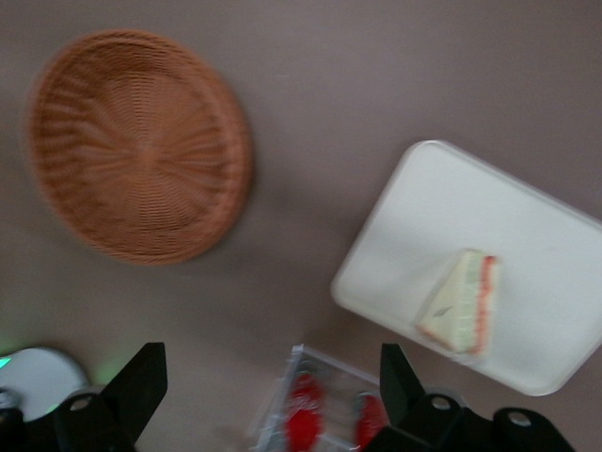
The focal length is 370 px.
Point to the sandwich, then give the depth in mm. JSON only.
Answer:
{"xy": [461, 301], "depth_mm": 469}

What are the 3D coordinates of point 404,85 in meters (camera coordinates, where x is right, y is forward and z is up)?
(0.127, 0.454, 0.182)

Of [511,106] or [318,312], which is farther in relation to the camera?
[318,312]

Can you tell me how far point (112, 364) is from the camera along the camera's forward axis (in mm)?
634

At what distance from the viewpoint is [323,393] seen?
1.844 feet

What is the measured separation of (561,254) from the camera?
0.493 m

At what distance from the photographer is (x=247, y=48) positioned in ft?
1.507

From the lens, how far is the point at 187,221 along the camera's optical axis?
1.698ft

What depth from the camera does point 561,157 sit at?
45.9 centimetres

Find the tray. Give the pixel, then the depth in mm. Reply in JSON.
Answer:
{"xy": [555, 255], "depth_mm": 494}

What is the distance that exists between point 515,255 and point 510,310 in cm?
8.5

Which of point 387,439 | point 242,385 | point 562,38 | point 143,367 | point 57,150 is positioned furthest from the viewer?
point 242,385

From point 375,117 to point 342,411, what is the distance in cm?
46.4

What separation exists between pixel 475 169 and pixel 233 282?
377mm

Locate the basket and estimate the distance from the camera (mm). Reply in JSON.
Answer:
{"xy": [136, 145], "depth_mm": 499}

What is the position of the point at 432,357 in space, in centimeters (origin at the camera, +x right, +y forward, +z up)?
(20.0, 56.4, -19.6)

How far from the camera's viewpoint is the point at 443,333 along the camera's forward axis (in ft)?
1.531

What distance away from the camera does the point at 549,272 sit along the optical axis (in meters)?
0.502

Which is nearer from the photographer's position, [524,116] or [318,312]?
[524,116]

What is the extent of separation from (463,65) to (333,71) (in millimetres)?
157
